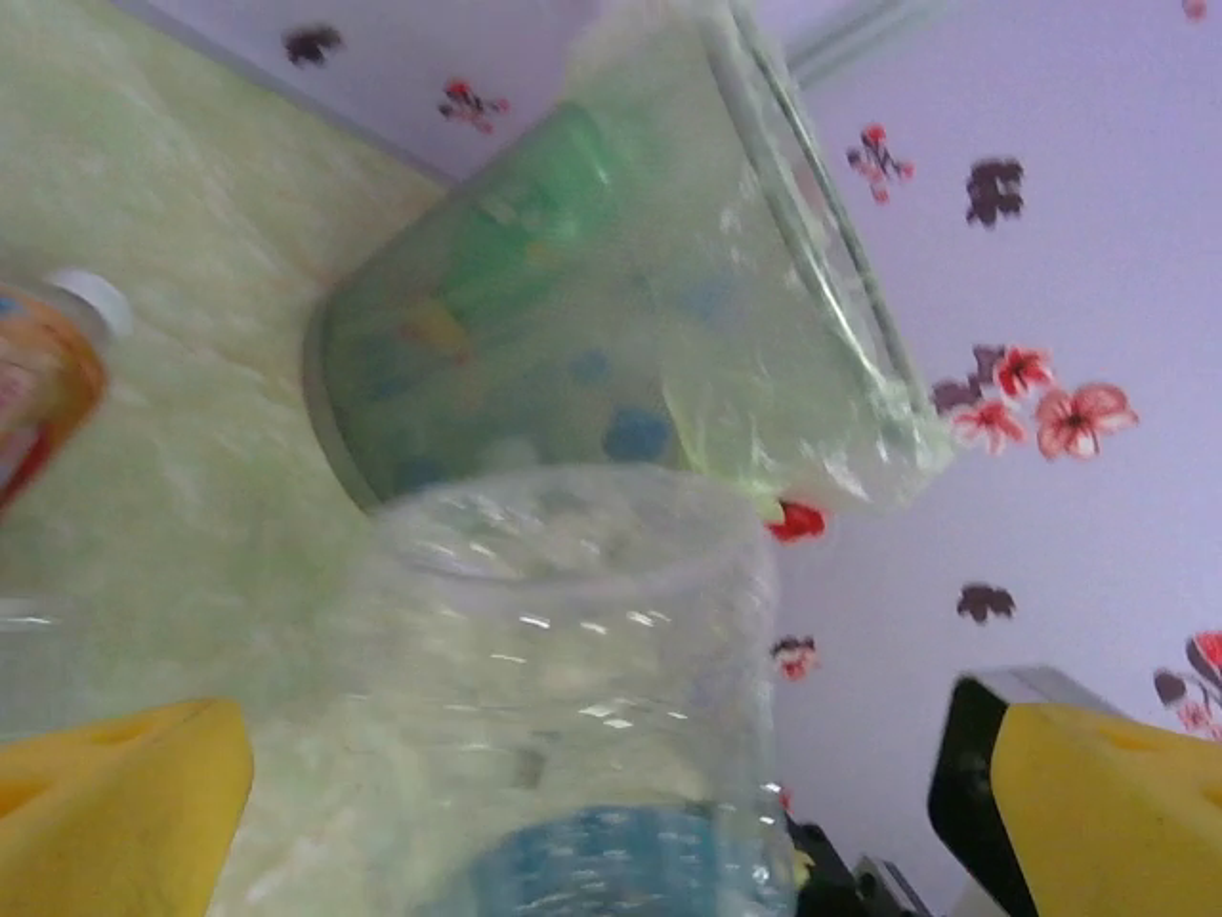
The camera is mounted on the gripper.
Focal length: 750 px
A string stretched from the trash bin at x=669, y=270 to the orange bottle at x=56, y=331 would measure 22.4 cm.
